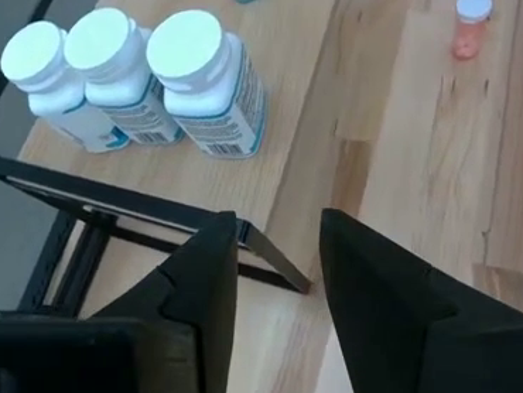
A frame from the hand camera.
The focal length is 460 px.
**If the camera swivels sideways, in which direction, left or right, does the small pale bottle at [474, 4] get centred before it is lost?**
right

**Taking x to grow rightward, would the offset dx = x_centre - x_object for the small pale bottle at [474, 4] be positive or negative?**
negative

